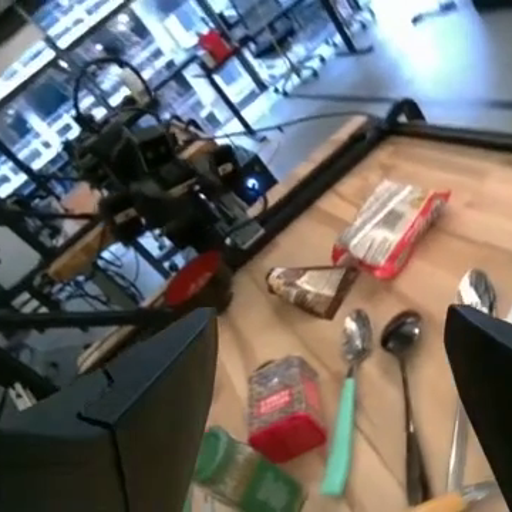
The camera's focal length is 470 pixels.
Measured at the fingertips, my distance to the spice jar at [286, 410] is 33.8 centimeters.
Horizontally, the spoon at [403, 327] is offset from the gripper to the right.
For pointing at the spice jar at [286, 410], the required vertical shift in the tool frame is down.
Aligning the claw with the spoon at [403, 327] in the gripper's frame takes 9.1 centimeters to the right and 17.2 centimeters down.
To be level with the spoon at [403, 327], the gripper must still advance 30.5 centimeters.
